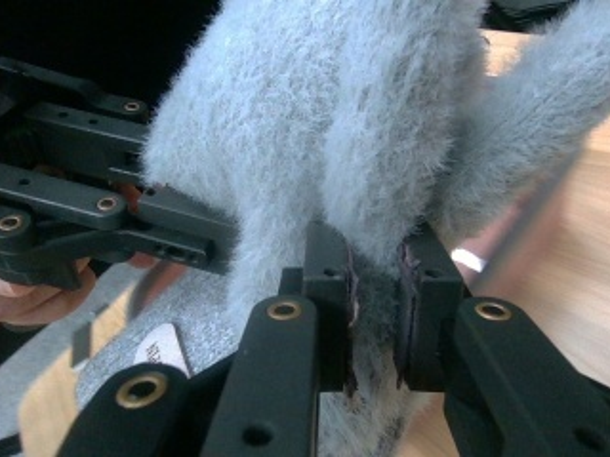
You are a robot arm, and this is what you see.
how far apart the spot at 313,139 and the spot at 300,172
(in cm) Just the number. 0.9
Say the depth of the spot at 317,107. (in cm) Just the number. 9.9
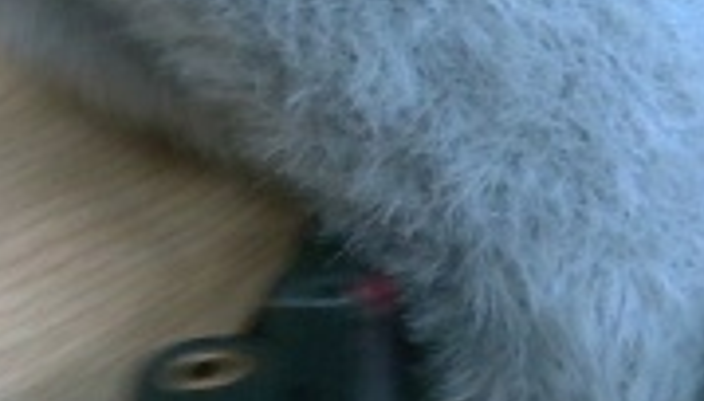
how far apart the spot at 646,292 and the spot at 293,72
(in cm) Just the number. 3.9
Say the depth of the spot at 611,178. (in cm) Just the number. 7.6
